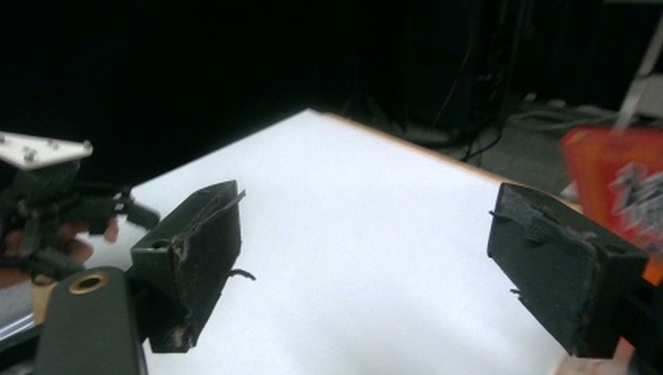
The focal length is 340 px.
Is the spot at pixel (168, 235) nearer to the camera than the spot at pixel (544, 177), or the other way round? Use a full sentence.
Between the spot at pixel (544, 177) and the spot at pixel (168, 235), the one more in the foreground is the spot at pixel (168, 235).

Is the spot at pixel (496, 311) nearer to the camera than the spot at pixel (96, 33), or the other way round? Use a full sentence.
Between the spot at pixel (96, 33) and the spot at pixel (496, 311), the one more in the foreground is the spot at pixel (496, 311).

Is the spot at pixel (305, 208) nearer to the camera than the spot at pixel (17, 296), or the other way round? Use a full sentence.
Between the spot at pixel (17, 296) and the spot at pixel (305, 208), the one more in the foreground is the spot at pixel (305, 208).

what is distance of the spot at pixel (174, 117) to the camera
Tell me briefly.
The spot at pixel (174, 117) sits 1.189 m from the camera.

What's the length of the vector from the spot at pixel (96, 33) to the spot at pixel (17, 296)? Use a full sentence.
A string stretched from the spot at pixel (96, 33) to the spot at pixel (17, 296) would measure 1.040 m.

